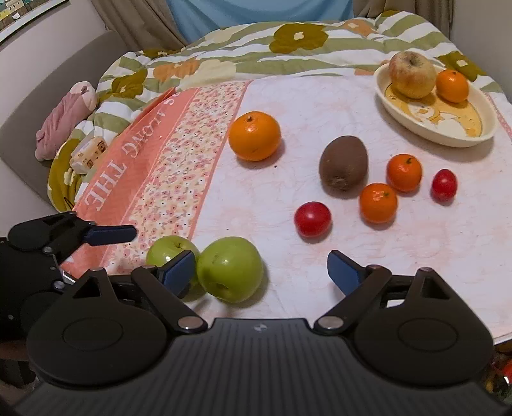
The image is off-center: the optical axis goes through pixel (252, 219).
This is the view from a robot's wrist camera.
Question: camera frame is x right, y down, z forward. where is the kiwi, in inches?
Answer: (3.1, -1.3, 8.3)

